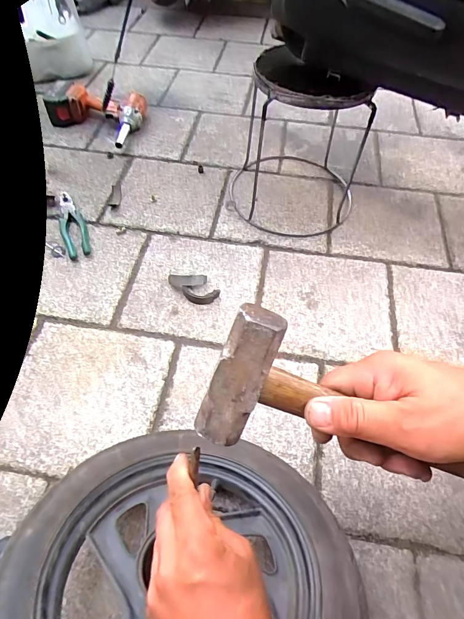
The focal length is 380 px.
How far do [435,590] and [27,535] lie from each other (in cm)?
47.7

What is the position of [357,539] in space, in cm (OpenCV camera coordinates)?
(16.5, 30.3, 49.5)

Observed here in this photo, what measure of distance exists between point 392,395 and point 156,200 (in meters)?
0.713

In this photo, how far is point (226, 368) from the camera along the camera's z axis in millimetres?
273

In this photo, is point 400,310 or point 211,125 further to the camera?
point 211,125

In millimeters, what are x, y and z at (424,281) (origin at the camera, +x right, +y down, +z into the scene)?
(384, -56, 751)

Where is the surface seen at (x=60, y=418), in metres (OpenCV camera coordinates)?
(-0.260, 0.165, 0.570)

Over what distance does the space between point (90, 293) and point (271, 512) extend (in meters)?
0.485

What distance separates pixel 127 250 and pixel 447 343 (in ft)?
2.076

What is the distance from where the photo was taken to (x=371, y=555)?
484 mm

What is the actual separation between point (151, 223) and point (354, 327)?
1.541 ft

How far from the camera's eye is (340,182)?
0.927 m

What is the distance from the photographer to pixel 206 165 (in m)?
0.924

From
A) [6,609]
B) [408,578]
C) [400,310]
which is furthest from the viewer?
[400,310]

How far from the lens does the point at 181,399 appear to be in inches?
23.54

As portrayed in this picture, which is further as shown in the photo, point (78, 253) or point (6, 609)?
point (78, 253)

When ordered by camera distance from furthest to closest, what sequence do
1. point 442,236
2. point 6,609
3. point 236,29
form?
point 236,29 → point 442,236 → point 6,609

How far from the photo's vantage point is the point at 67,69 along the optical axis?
1067 mm

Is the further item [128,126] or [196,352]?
[128,126]

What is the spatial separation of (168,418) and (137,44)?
48.33 inches

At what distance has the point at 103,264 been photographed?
0.742 meters

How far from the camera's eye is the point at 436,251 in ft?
2.630

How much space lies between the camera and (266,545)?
0.414 m
